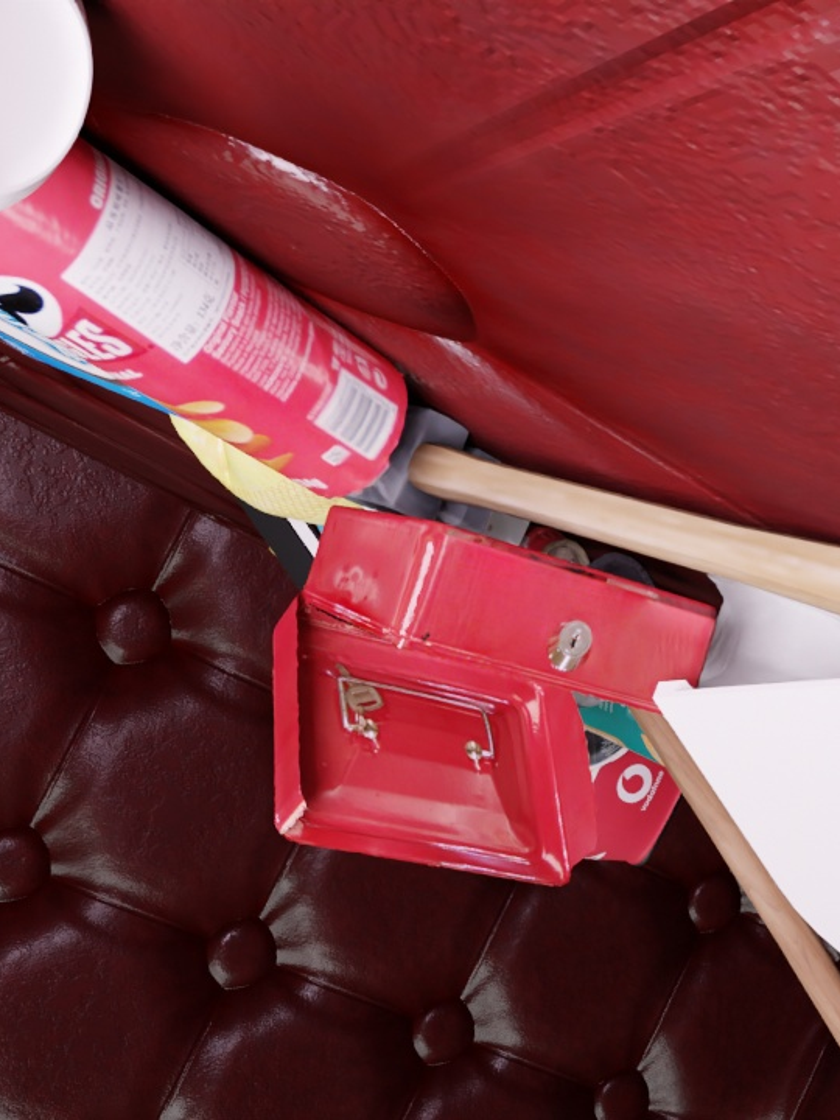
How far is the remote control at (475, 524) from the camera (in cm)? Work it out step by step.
Edges: (439, 514), (524, 540)
Physical size across the view ≈ 4.9 cm
Size in the image = √((524 − 439)² + (540 − 514)²) = 89 px
Focal length ≈ 1430 px
Depth = focal length × physical size ÷ size in the image = 1430 × 4.9 ÷ 89 = 78.7 cm
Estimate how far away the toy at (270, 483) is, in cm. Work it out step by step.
Edges: (172, 416), (357, 506)
Physical size across the view ≈ 11.8 cm
Size in the image = √((357 − 172)² + (506 − 416)²) = 206 px
Depth = focal length × physical size ÷ size in the image = 1430 × 11.8 ÷ 206 = 81.9 cm
